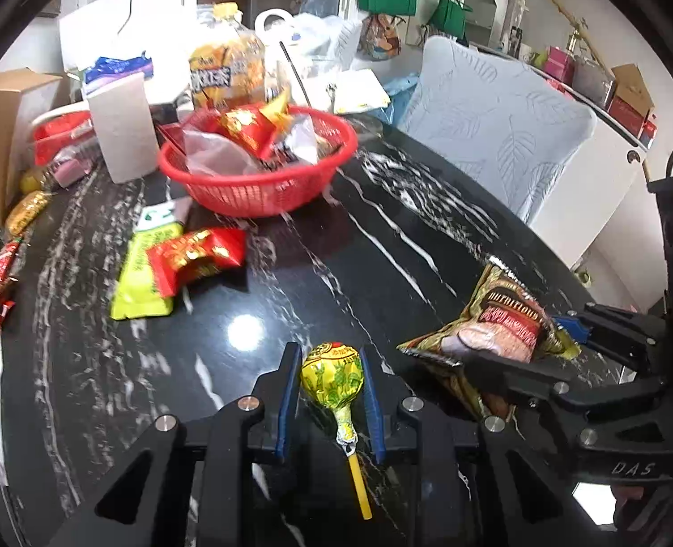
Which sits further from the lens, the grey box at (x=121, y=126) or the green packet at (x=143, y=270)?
The grey box is farther.
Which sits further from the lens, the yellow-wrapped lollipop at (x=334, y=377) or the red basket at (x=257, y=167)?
The red basket is farther.
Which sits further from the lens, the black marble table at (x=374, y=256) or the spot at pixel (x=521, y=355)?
The black marble table at (x=374, y=256) is farther.
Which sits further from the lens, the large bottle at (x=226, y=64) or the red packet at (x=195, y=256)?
The large bottle is farther.
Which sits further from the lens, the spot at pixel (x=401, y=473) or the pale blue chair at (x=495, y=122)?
The pale blue chair at (x=495, y=122) is farther.
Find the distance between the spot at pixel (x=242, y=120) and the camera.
Maybe 19.2 cm.
